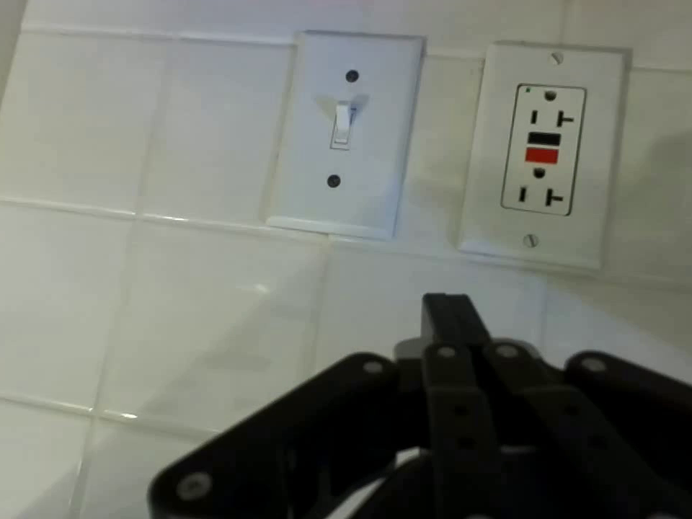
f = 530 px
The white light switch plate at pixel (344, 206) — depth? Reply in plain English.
That's 0.275 m.
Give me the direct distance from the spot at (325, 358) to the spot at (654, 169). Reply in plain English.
I get 0.188 m.
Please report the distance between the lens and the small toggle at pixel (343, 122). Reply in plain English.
Roughly 0.284 m.
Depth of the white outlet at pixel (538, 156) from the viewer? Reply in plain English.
That's 0.264 m.
